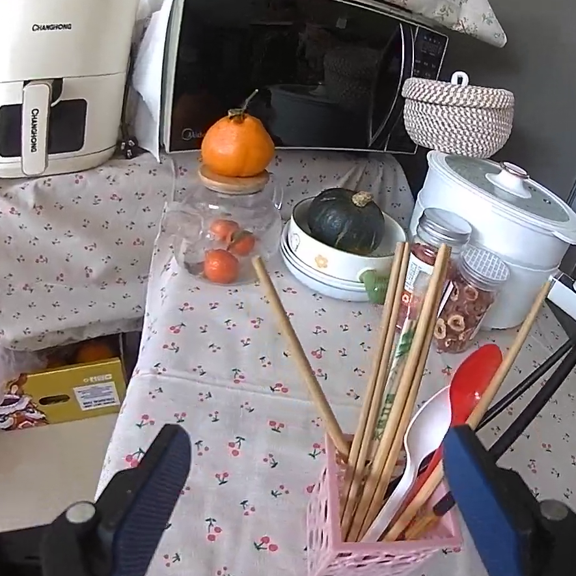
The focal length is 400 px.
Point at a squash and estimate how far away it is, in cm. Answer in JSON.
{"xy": [345, 218], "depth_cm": 45.8}
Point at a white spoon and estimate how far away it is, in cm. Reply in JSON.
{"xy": [431, 421], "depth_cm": 22.7}
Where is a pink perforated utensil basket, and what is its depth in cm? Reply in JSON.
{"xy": [366, 567], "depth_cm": 22.0}
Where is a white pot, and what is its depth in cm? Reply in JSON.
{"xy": [522, 221], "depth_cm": 39.1}
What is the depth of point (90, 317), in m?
0.55
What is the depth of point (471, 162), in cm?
51.0
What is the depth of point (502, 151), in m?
0.69
